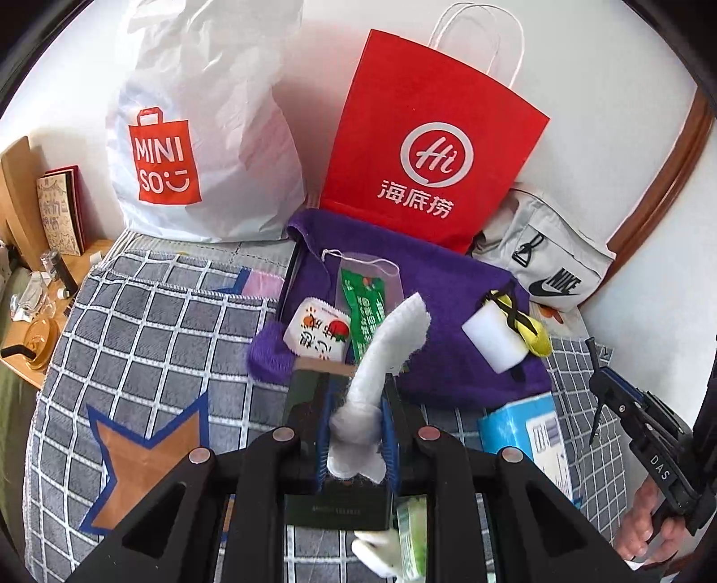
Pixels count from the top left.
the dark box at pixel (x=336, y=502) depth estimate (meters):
0.141
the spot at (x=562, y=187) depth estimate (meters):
0.388
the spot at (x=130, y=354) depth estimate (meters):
0.198
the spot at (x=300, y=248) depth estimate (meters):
0.295
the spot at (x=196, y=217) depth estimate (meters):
0.238
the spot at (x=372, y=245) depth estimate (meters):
0.350
